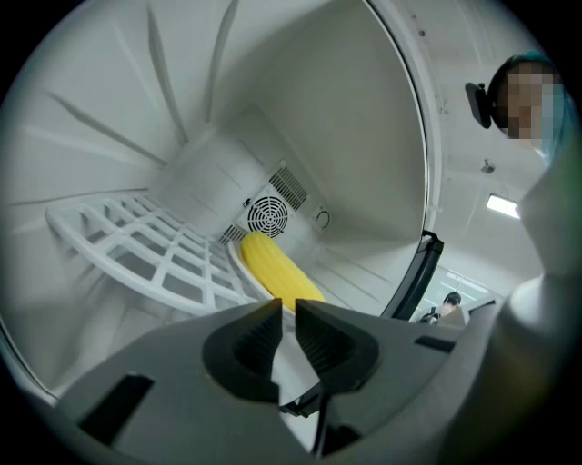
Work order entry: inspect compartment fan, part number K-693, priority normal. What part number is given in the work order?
The part number is K-693.
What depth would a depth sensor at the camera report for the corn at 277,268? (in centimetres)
15.5
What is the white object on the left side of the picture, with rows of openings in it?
It is a white grid-like rack or shelf.
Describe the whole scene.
A gripper is reaching into a white, fridge-like compartment with a rack, a vent at the back and a yellow ear of corn inside. Outside the compartment, on the right, there is a bright white room with people in it, one of whom has a pixelated face.
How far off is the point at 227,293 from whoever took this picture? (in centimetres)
11.2
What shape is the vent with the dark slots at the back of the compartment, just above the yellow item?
It is round, with slots arranged in rings.
